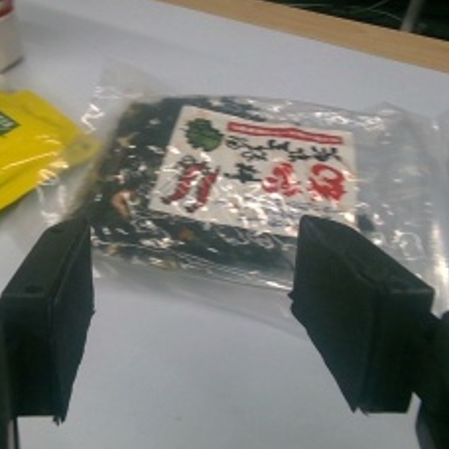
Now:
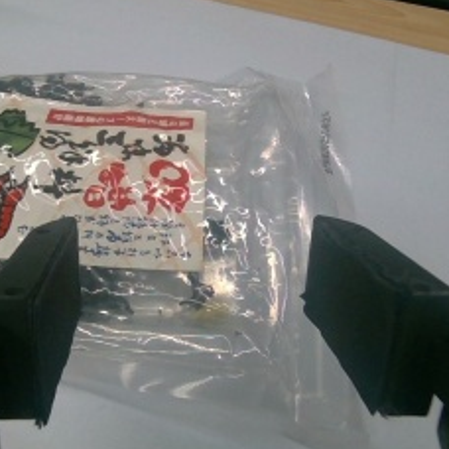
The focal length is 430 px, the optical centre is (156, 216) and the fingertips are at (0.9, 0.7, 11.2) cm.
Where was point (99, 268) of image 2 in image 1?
[274, 235]
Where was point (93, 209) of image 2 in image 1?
[270, 194]
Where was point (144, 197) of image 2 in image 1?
[309, 189]
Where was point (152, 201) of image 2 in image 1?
[315, 192]
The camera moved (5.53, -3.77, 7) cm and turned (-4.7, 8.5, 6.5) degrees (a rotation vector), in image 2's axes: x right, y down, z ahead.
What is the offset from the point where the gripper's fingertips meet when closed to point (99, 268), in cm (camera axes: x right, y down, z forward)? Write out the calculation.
In image 1: (274, 235)
Lens distortion: small
With the camera's turn undone = (274, 235) rotated by (4.7, -8.5, -6.5) degrees = (207, 190)
Shift in x = 207 - 99 = 108 px
Pixels from centre = 207 - 156 = 51 px
Depth = (focal length * move right - pixels from centre * move ahead) / shift = (430 * 5.53 - 51 * 7) / 108 = (2377.9 - 357) / 108 = 2020.9 / 108 = 18.7 cm
Right of the camera = (x - centre x) * depth / focal length = (99 - 156) * 18.7 / 430 = -2.5 cm
Down from the camera = (y - centre y) * depth / focal length = (268 - 216) * 18.7 / 430 = 2.3 cm
Offset = (right, down, depth) - fingertips = (-2.5, 2.3, 18.7) - (0.9, 0.7, 11.2) = (-3.4, 1.6, 7.5) cm
Between the fingers? no
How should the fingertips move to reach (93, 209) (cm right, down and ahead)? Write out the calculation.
In image 1: (270, 194)
Lens distortion: small
With the camera's turn undone = (270, 194) rotated by (4.7, -8.5, -6.5) degrees = (200, 150)
Shift in x = 200 - 93 = 107 px
Pixels from centre = 200 - 156 = 44 px
Depth = (focal length * move right - pixels from centre * move ahead) / shift = (430 * 5.53 - 44 * 7) / 107 = (2377.9 - 308) / 107 = 2069.9 / 107 = 19.3 cm
Right of the camera = (x - centre x) * depth / focal length = (93 - 156) * 19.3 / 430 = -2.8 cm
Down from the camera = (y - centre y) * depth / focal length = (209 - 216) * 19.3 / 430 = -0.3 cm
Offset = (right, down, depth) - fingertips = (-2.8, -0.3, 19.3) - (0.9, 0.7, 11.2) = (-3.7, -1.0, 8.1) cm
Between the fingers? no
